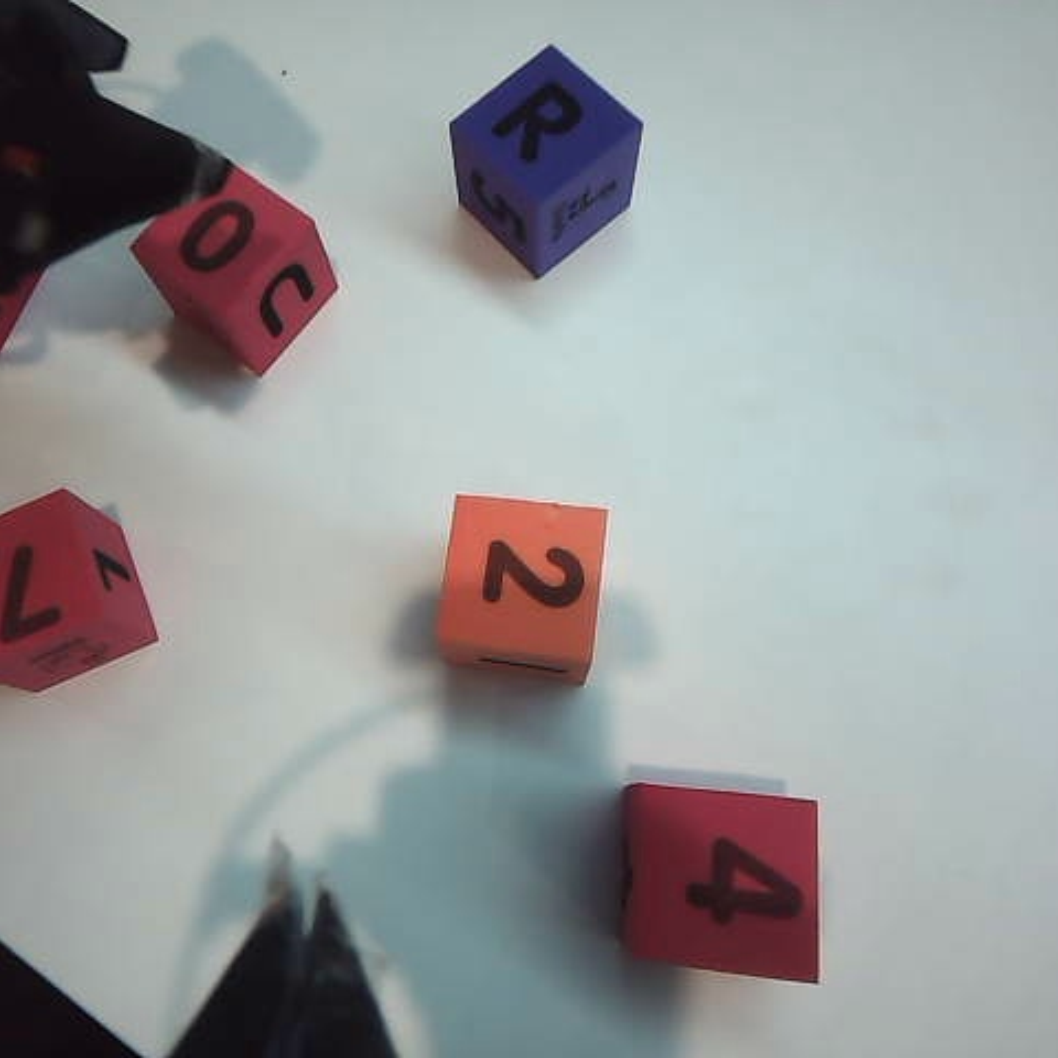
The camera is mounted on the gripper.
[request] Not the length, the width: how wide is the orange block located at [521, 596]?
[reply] Just about 2 inches.
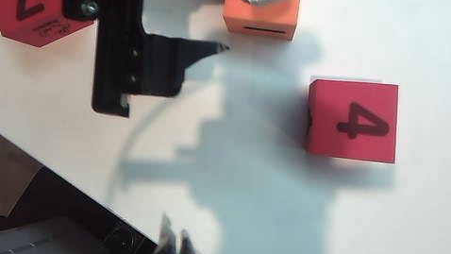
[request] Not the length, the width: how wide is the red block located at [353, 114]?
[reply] Just about 2 inches.
